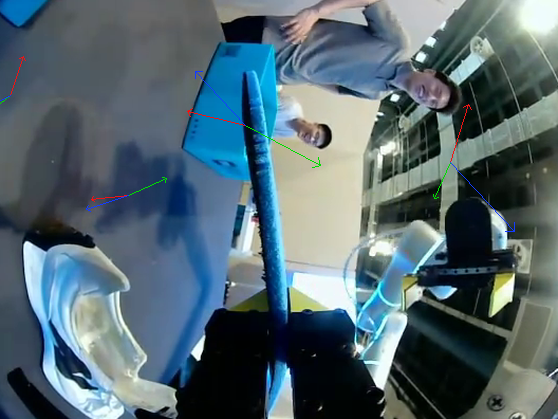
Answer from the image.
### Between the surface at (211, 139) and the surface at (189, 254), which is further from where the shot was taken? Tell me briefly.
The surface at (189, 254) is further away.

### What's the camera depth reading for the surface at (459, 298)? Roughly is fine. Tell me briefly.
I'd say 2.9 m.

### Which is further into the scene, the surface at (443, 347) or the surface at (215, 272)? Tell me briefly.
The surface at (443, 347) is more distant.

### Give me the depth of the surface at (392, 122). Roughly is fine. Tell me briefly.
The surface at (392, 122) sits about 5.5 m away.

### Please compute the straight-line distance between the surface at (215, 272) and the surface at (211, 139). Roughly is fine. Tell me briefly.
I get 0.6 m.

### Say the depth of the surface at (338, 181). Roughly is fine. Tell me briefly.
That's 2.6 m.

